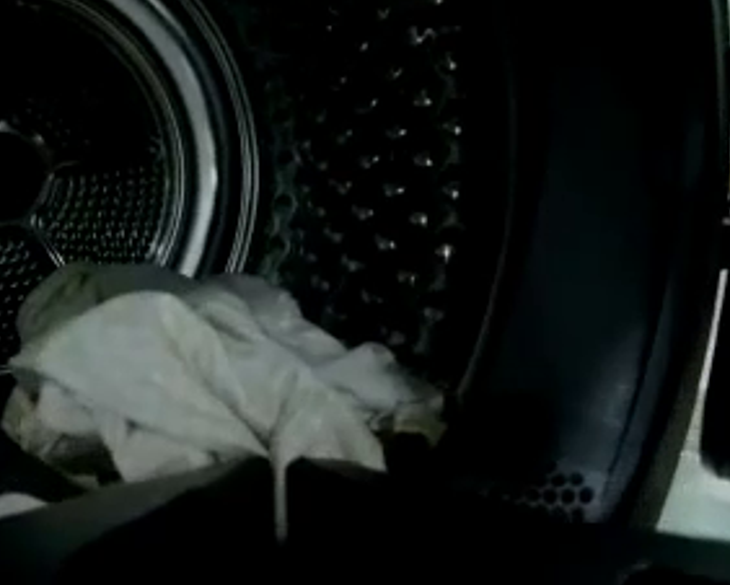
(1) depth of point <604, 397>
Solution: Point <604, 397> sits 0.145 meters from the camera.
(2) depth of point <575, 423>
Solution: Point <575, 423> sits 0.150 meters from the camera.
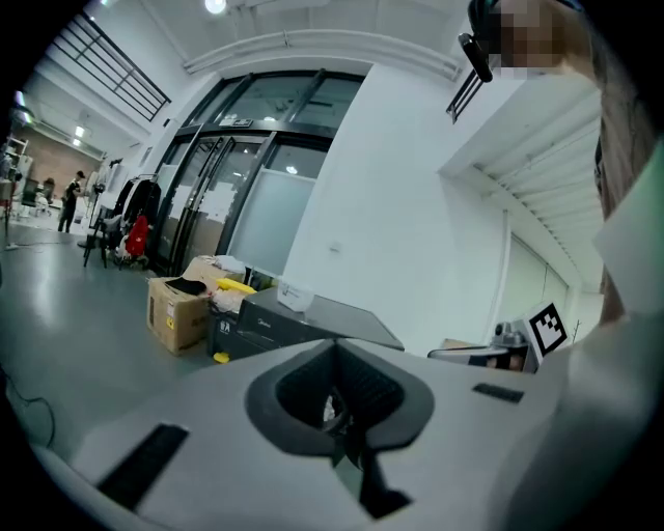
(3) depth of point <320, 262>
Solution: Point <320, 262> sits 1.359 meters from the camera.
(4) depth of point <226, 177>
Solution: Point <226, 177> sits 1.796 meters from the camera.
